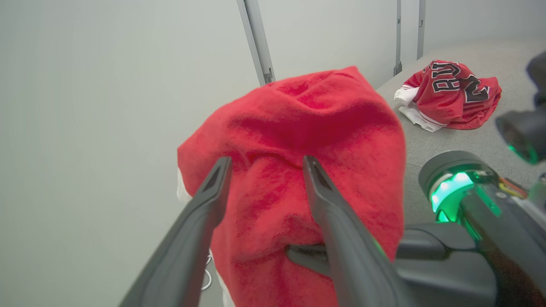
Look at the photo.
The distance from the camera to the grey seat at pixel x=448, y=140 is 15in.
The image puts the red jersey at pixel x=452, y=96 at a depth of 15in.
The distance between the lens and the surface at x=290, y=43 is 30in.
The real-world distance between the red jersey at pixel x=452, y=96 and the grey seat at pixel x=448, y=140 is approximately 3in.
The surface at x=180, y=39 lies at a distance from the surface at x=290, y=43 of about 16in.
